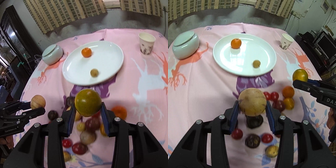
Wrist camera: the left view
* **the small tan fruit @ (94, 73) distance to camera (meters):** 0.27
* **the paper cup @ (146, 43) distance to camera (meters):** 0.19
* **the white plate @ (109, 62) distance to camera (meters):** 0.29
* **pixel (111, 63) distance to camera (meters):** 0.28
* **the upturned white bowl @ (52, 54) distance to camera (meters):** 0.40
* **pixel (65, 130) distance to camera (meters):** 0.07
* **pixel (45, 65) compared to pixel (72, 65), nearer:** pixel (72, 65)
